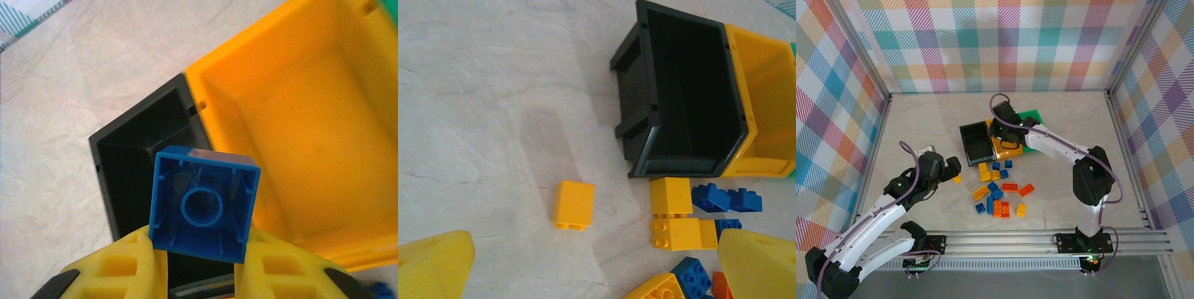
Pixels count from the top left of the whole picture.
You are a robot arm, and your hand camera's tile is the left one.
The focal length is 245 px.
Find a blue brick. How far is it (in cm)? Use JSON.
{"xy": [203, 203], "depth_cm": 9.1}
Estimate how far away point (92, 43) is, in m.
0.37
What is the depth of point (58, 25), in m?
0.42
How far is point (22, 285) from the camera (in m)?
0.42
